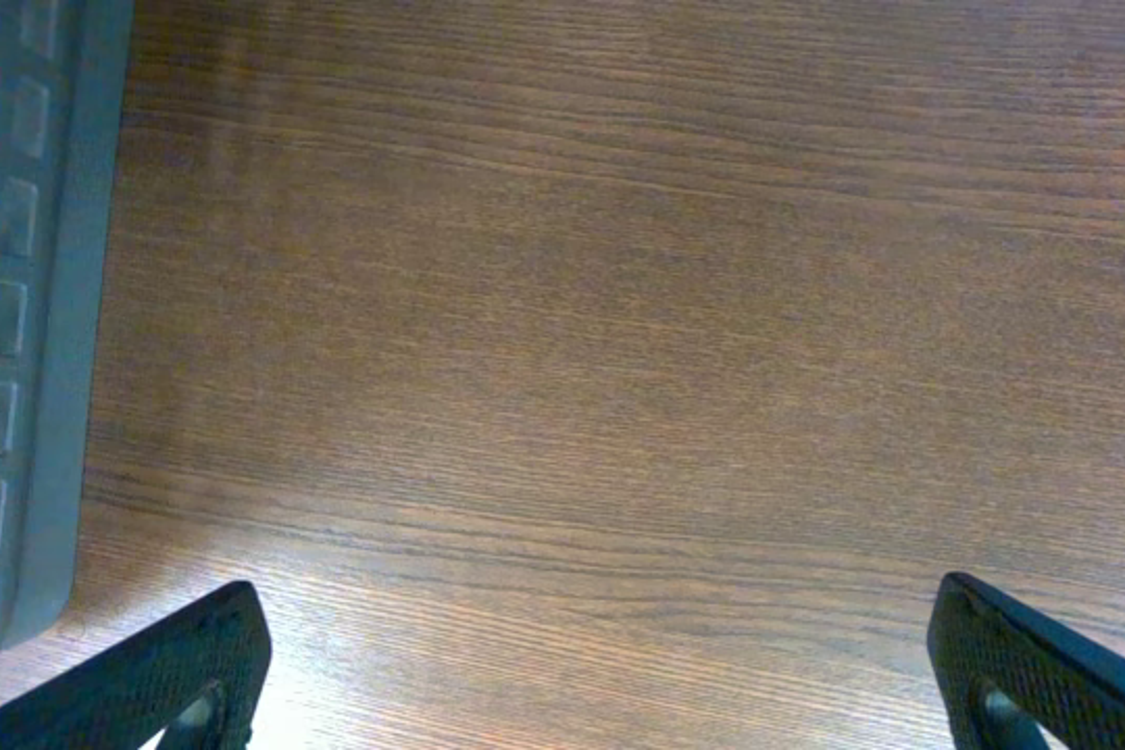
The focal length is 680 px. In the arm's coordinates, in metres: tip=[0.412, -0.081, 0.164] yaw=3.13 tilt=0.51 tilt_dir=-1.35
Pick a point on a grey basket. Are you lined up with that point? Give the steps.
Grey basket: at (30, 53)
Going straight down, the gripper lands at: (658, 480)
Gap right in the image ≈ -0.223 m
Gap up in the image ≈ 0.154 m
Image right, in the arm's axes = (cos(yaw), sin(yaw)) = (cos(3.13), sin(3.13)) = (-1.000, 0.012)
Image up, in the arm's axes = (-sin(yaw), cos(yaw)) = (-0.012, -1.000)
Move = gap right × image right + gap up × image up = -0.223 × (-1.000, 0.012) + 0.154 × (-0.012, -1.000) = (0.221, -0.157) m
Target = tip + move = (0.412, -0.081) + (0.221, -0.157) = (0.633, -0.238) m
Length of the move = √(0.221² + (-0.157)²) = 0.271 m
Lined up (within 0.02 m)? 0.271 ≥ 0.02, so no
